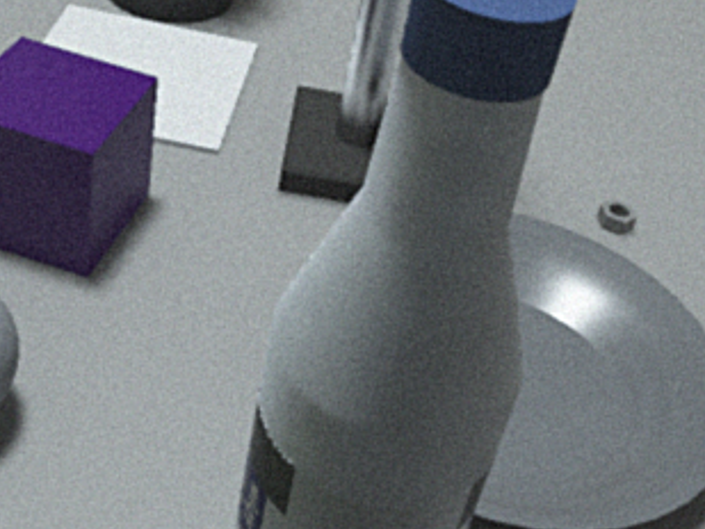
Report the depth value at the cube at pixel (49, 153).
approx. 43.3 cm
Checking: how far is the bottle at pixel (391, 370) from my camera right now?
approx. 24.2 cm
distance camera the point at (566, 263)
approx. 50.6 cm
For the log: distance between the cube at pixel (49, 153) and the point at (33, 256)?
approx. 5.5 cm
